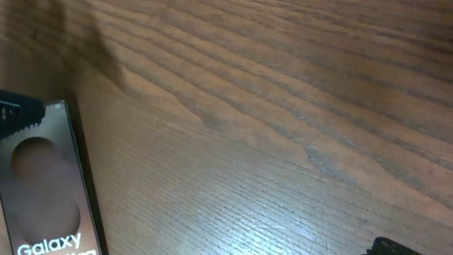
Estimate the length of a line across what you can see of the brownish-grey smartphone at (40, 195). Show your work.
Real span ≈ 8.0 cm
Endpoints: (2, 206), (85, 183)
Span in pixels = √((85 − 2)² + (206 − 183)²) = 86 px
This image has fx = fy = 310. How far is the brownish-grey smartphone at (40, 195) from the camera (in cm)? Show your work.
Depth = focal length × real span / span in pixels = 310 × 8.0 / 86 = 28.8 cm
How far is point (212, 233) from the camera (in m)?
0.239
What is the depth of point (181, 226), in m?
0.251
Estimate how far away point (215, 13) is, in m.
0.230
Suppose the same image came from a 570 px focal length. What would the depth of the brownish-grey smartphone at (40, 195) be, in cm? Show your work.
Depth = focal length × real span / span in pixels = 570 × 8.0 / 86 = 53.0 cm
